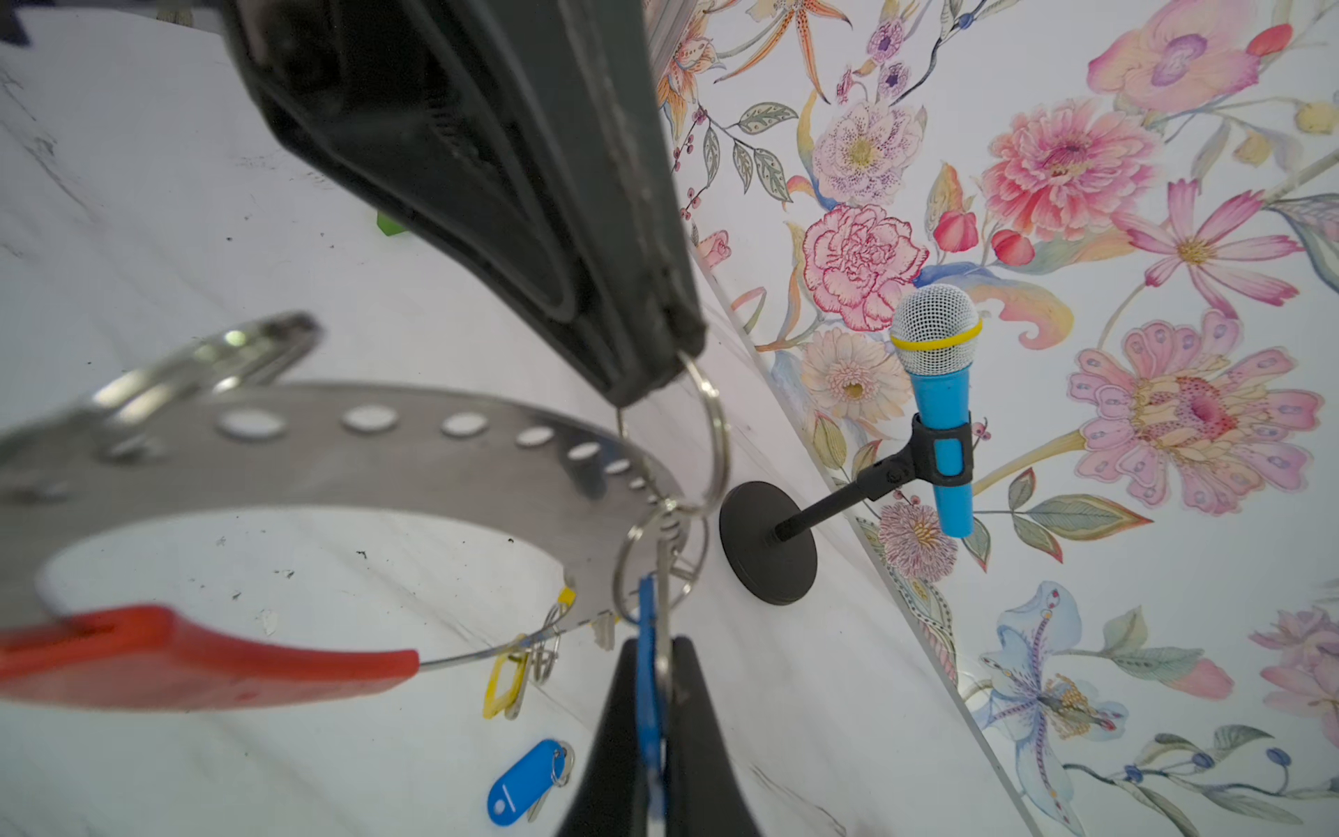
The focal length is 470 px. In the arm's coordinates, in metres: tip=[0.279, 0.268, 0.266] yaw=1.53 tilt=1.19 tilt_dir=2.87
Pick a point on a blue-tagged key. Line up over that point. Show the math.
Blue-tagged key: pixel (648, 615)
Going straight down, the gripper lands at: (425, 744)
Offset right in the picture ≈ -0.010 m (as if seen from straight overhead; perspective puts the point's pixel right of the landing spot)
Offset up in the picture ≈ 0.003 m
Picture right, in the arm's axes = (cos(yaw), sin(yaw)) = (cos(1.53), sin(1.53)) = (0.041, 0.999)
Picture up, in the arm's axes = (-sin(yaw), cos(yaw)) = (-0.999, 0.041)
Move = offset right · picture right + offset up · picture up = -0.010 · (0.041, 0.999) + 0.003 · (-0.999, 0.041) = (-0.003, -0.010) m
Target = tip + move = (0.279, 0.268) + (-0.003, -0.010) = (0.276, 0.258) m
Distance to move = √((-0.003)² + (-0.010)²) = 0.010 m
Lined up to begin with (within 0.02 m)? 0.010 < 0.02, so yes
